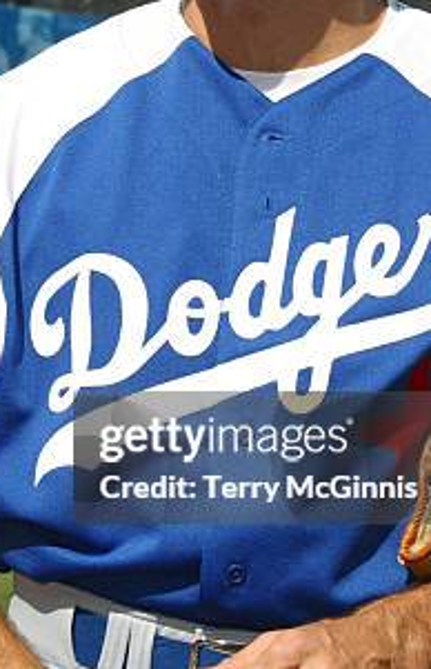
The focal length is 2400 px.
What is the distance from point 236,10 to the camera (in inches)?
122

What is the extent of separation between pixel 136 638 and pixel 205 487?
0.67ft

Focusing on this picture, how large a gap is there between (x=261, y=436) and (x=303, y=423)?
0.21 feet

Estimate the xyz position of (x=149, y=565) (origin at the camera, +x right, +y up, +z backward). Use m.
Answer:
(-0.08, -0.28, -2.94)

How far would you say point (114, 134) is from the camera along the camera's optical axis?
120 inches

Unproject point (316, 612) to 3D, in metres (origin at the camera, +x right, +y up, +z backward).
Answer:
(0.12, -0.34, -2.94)

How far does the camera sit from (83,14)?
57.3 m

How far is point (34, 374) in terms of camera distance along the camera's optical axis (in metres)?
2.99

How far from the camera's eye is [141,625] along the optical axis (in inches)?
117

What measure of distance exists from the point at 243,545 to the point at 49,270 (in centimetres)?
42

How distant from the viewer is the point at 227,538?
2934 millimetres

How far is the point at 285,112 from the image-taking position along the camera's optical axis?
10.0ft

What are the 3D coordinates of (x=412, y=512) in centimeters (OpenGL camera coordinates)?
(24, -22, -298)

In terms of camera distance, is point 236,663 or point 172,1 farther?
point 172,1

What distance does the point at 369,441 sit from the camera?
9.86ft

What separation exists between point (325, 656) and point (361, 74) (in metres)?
0.81

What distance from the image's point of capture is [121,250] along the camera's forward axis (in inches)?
118

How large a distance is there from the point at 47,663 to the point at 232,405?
0.40 m

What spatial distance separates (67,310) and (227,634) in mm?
446
